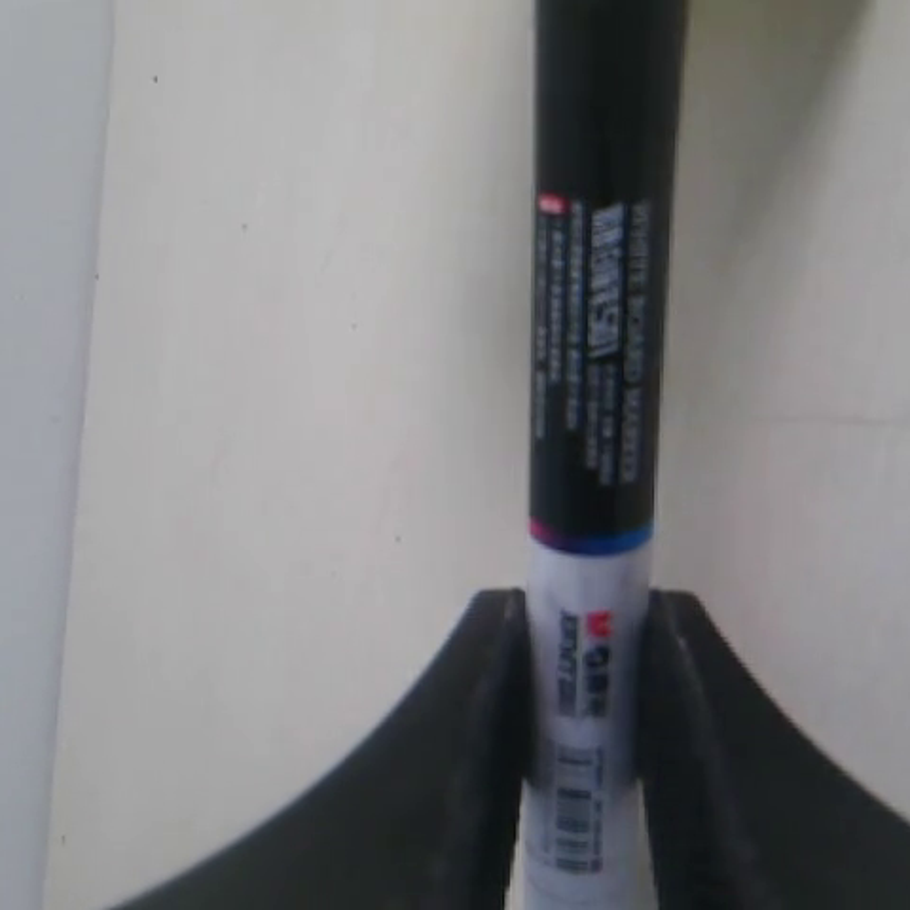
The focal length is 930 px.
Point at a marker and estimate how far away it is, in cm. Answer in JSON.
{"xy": [611, 55], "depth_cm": 8.5}
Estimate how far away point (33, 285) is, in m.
0.25
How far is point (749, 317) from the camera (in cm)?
12.8
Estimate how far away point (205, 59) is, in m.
0.23
